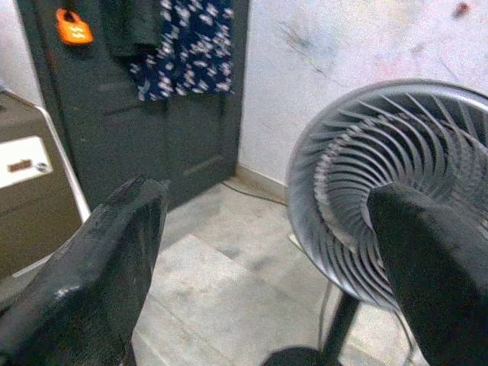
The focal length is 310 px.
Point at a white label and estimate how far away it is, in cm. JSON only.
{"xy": [24, 159], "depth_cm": 40.1}
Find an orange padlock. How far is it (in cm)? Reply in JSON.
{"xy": [75, 33], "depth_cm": 77.7}
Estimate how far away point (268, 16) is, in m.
1.185
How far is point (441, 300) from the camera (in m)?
0.067
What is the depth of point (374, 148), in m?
0.319
